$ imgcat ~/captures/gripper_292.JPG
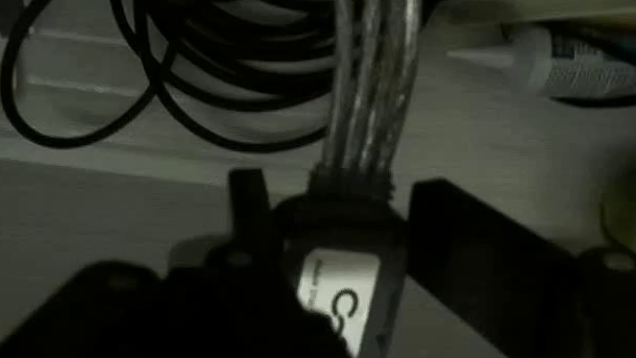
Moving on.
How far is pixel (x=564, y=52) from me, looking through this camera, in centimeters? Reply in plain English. Estimated at 42.0cm.
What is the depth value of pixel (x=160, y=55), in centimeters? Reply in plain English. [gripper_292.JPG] Pixel (x=160, y=55) sits about 42.3cm away.
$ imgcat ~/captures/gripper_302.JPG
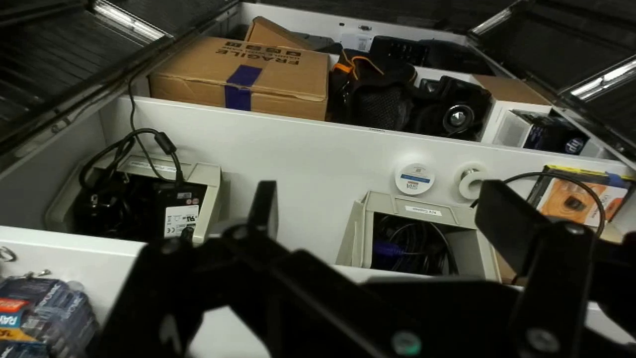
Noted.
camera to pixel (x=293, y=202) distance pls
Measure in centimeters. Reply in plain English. It's 66.7cm away.
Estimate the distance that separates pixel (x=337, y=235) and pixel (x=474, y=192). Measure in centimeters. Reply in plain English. Looks like 25.9cm.
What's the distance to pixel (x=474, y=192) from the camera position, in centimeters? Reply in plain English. That's 63.5cm.
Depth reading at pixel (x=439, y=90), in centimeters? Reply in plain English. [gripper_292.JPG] It's 46.2cm away.
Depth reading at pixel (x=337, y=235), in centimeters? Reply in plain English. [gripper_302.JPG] Looks like 69.5cm.
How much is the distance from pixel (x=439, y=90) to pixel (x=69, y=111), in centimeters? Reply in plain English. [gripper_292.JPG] Just about 21.9cm.
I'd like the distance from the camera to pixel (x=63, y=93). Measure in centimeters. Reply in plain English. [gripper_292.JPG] 43.6cm, roughly.
